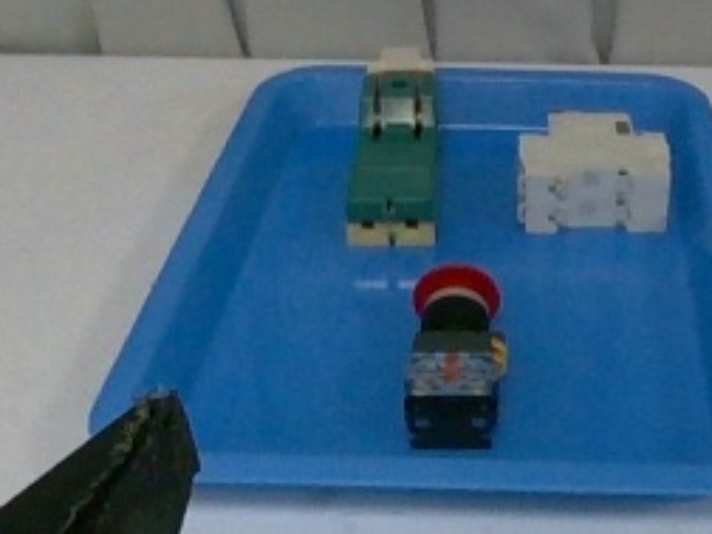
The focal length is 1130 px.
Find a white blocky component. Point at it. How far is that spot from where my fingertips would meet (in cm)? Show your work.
Where the fingertips would meet: pixel (626, 409), depth ≈ 10.2 cm
White blocky component: pixel (600, 170), depth ≈ 57.6 cm
Forward = object depth − fingertip depth = 57.6 − 10.2 = 47.4 cm
Right of the fingertips ≈ 2.8 cm
Down from the fingertips ≈ -2.2 cm
Straight-line distance = √(forward² + right² + down²) = √(47.4² + 2.8² + (-2.2)²) = 47.5 cm
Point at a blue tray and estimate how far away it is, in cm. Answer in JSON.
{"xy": [281, 326], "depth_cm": 52.3}
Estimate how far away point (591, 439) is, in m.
0.460
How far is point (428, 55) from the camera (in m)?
0.761
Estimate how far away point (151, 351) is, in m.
0.450
